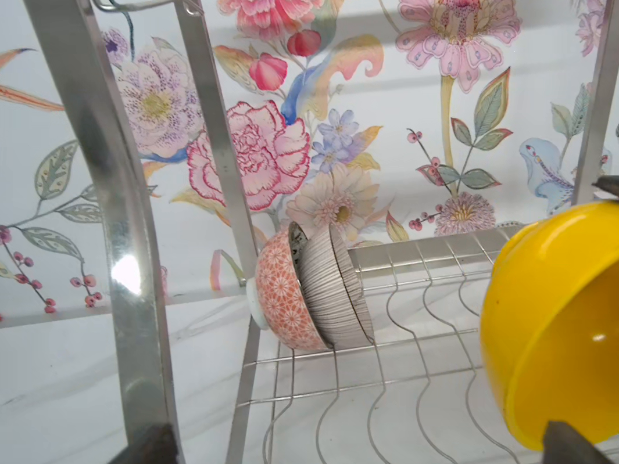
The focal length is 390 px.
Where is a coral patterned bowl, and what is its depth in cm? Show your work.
Position in the image: (285, 291)
Edge pixels: (271, 239), (293, 348)
Span in the image = √((293 - 271)² + (348 - 239)²) = 111 px
Physical span ≈ 8.9 cm
Depth = focal length · physical span / span in the image = 390 · 8.9 / 111 = 31.3 cm
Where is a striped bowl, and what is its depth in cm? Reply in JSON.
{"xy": [339, 291], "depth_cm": 31.2}
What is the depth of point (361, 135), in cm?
49.8
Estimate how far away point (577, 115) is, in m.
0.53
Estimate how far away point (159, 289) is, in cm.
18.2
